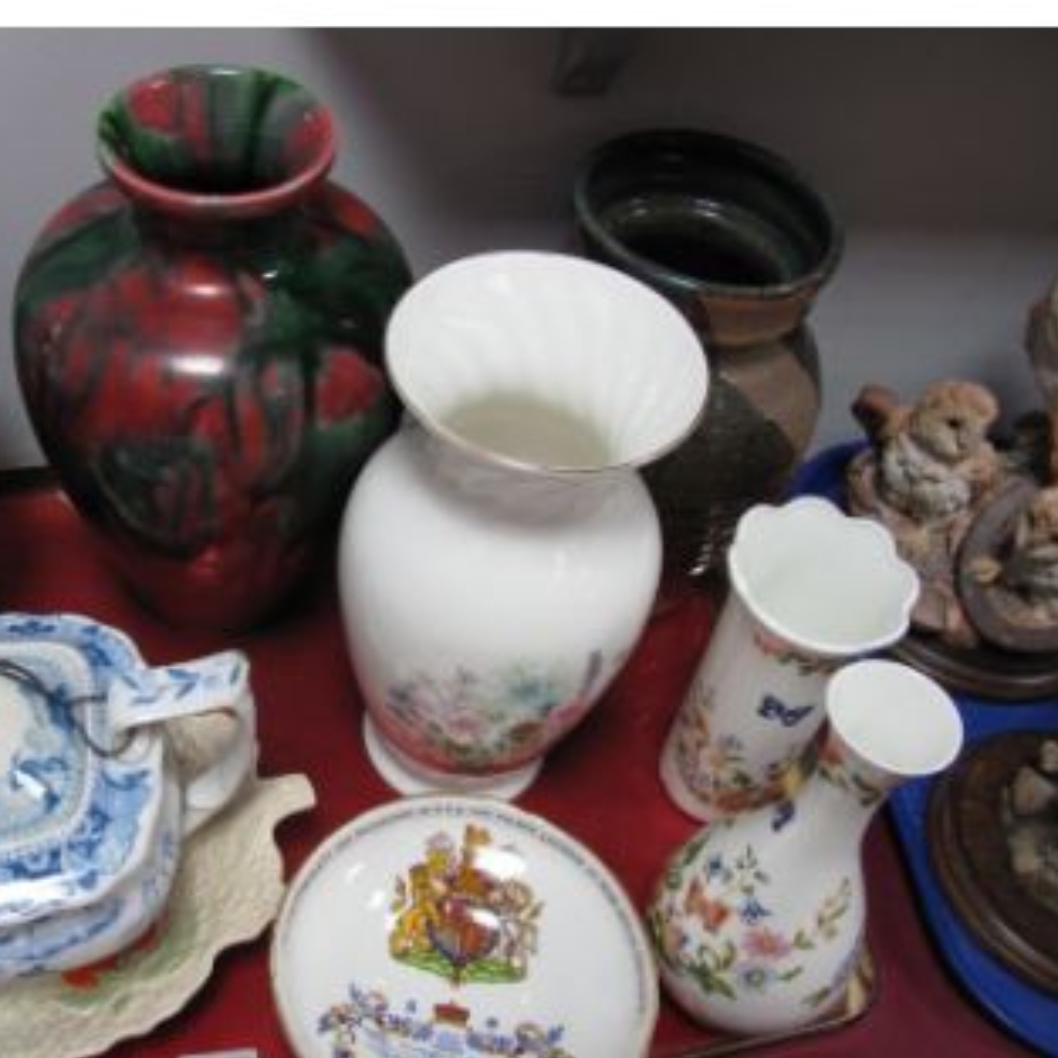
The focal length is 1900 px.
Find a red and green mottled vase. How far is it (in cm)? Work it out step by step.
Location: (211, 339)
Edges: (204, 623), (218, 69)
Span in the image = sqrt((218 - 204)^2 + (623 - 69)^2) = 554 px
Real span: about 20.7 cm
Depth = focal length * real span / span in the image = 1900 * 20.7 / 554 = 71.0 cm
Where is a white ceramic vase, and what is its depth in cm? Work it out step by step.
Location: (508, 512)
Edges: (441, 789), (576, 261)
Span in the image = sqrt((576 - 441)^2 + (789 - 261)^2) = 545 px
Real span: about 20.3 cm
Depth = focal length * real span / span in the image = 1900 * 20.3 / 545 = 70.8 cm
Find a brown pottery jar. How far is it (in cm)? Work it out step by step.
Location: (731, 305)
Edges: (698, 133), (721, 562)
Span in the image = sqrt((721 - 698)^2 + (562 - 133)^2) = 430 px
Real span: about 17.8 cm
Depth = focal length * real span / span in the image = 1900 * 17.8 / 430 = 78.7 cm
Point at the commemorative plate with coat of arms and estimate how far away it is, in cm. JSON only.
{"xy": [464, 978], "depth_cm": 75.0}
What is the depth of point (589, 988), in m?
0.736
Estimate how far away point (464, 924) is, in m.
0.756
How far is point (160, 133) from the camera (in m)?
0.709
